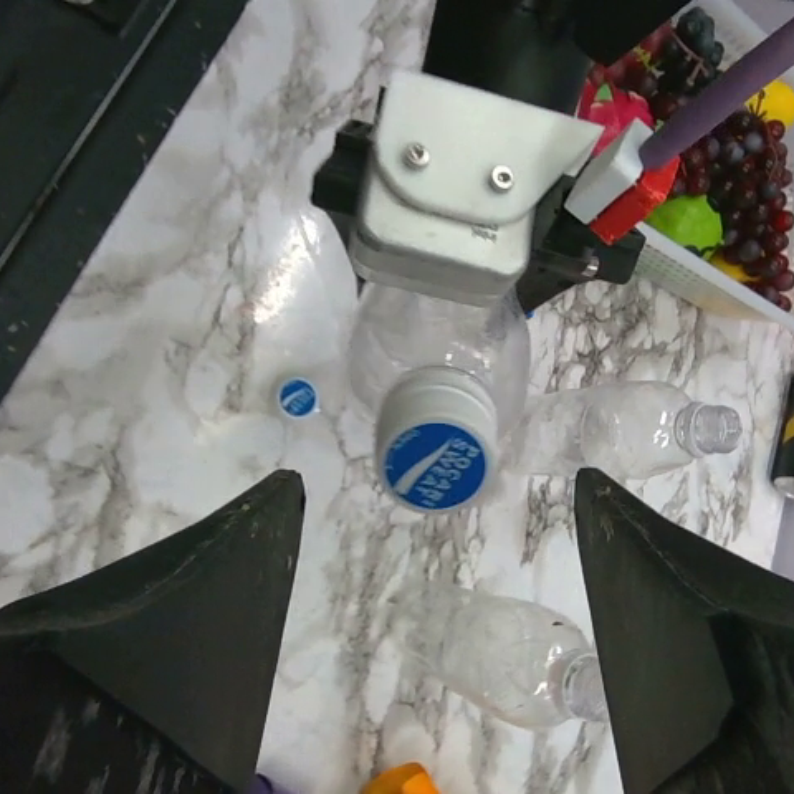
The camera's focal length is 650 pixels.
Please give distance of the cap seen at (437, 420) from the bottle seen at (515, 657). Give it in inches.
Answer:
8.9
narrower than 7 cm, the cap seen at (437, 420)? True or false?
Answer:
True
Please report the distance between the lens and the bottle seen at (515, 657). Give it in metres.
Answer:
0.333
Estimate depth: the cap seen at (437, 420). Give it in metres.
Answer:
0.149
